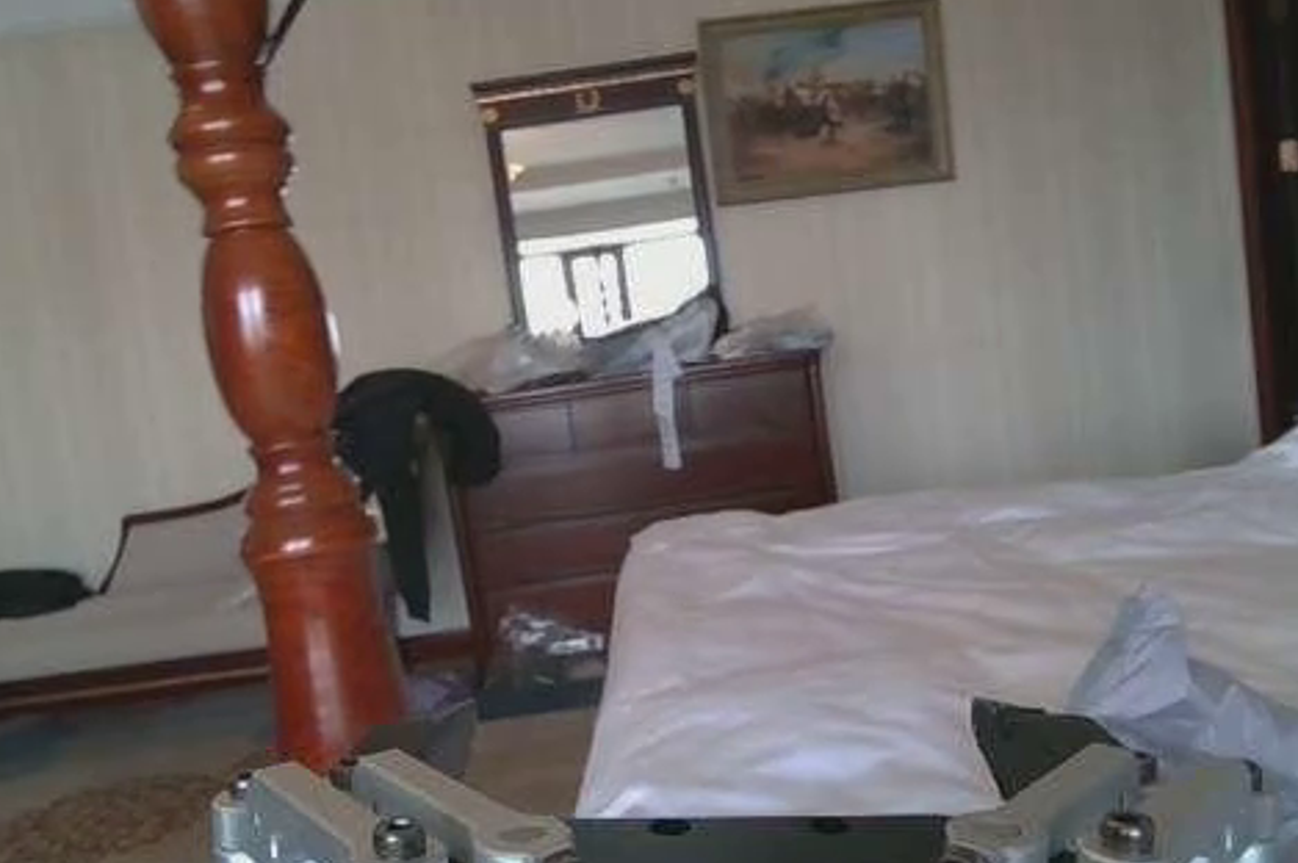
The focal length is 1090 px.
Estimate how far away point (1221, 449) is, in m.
3.827
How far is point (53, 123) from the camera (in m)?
3.657
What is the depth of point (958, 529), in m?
1.516
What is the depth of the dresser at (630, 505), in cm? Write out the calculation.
Real size ≈ 115.5 cm
Endpoints: (458, 534), (832, 472)
Size in pixels = sqrt((832 - 458)^2 + (534 - 472)^2) = 379 px
Distance from the camera = focal length * real size / size in pixels = 1090 * 115.5 / 379 = 332.2 cm
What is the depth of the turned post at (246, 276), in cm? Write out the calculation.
Real size ≈ 6.5 cm
Endpoints: (203, 285), (309, 264)
Size in pixels = sqrt((309 - 203)^2 + (285 - 264)^2) = 108 px
Distance from the camera = focal length * real size / size in pixels = 1090 * 6.5 / 108 = 65.6 cm
